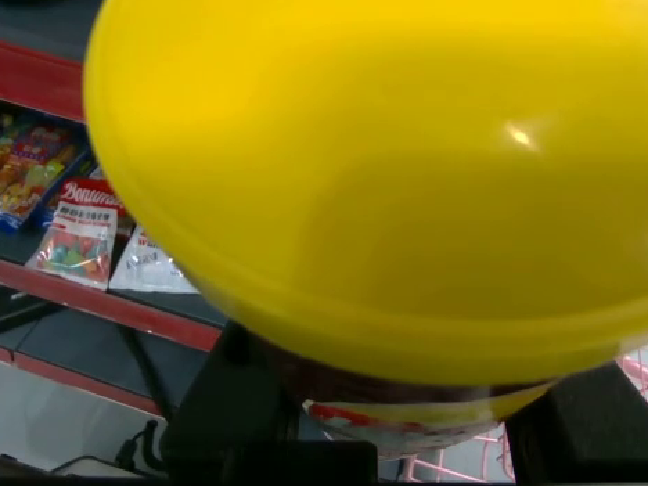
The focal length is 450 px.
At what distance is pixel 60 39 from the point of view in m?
0.317

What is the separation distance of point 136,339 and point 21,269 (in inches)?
15.88

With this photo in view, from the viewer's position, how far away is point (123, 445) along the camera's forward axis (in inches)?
40.88

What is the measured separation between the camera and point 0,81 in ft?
1.089

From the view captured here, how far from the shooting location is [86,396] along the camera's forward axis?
3.573 ft

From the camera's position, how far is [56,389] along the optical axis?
1100 mm

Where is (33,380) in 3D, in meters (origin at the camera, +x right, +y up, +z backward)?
(-0.684, -0.325, -1.111)

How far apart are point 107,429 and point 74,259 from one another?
554mm

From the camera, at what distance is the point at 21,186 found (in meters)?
0.749

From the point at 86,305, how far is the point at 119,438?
0.499m

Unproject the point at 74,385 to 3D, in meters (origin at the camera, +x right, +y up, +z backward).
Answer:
(-0.559, -0.321, -1.049)

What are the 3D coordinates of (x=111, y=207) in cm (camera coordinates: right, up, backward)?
(-32.4, 5.5, -71.2)

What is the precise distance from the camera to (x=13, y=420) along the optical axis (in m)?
1.073

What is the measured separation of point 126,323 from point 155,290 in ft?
0.252

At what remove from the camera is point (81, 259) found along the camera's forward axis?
69.4cm

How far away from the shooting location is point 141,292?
0.681 metres

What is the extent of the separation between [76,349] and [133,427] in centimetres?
21.8
